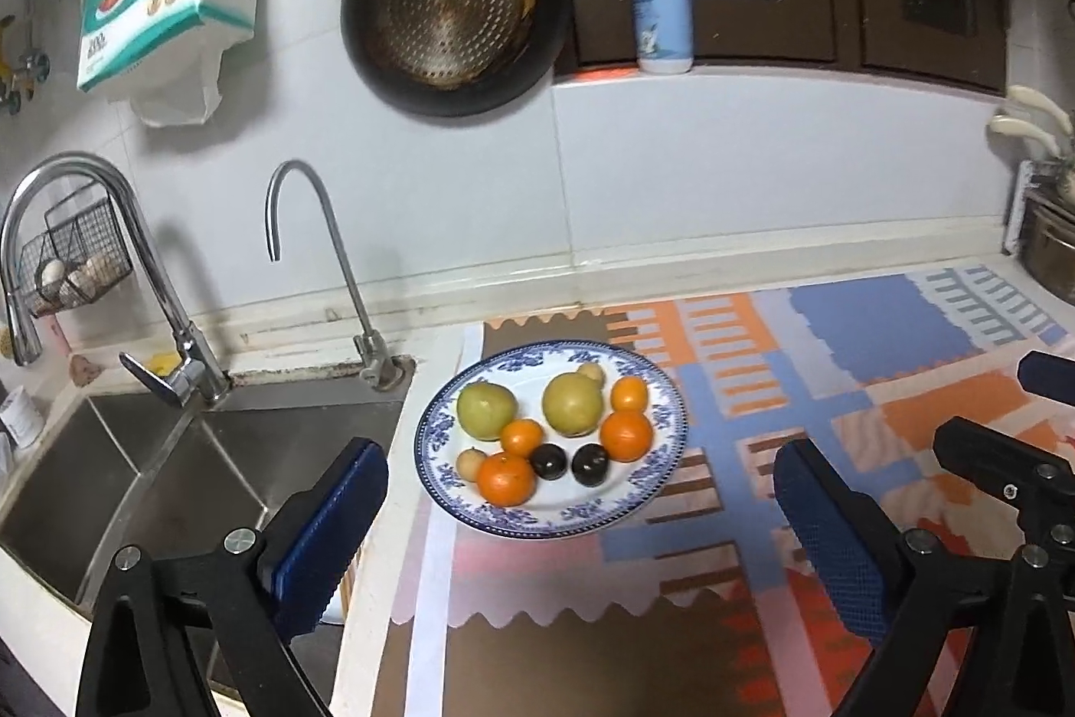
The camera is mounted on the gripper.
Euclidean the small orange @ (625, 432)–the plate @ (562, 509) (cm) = 7.1
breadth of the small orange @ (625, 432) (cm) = 3.8
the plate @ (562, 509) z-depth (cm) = 30.0
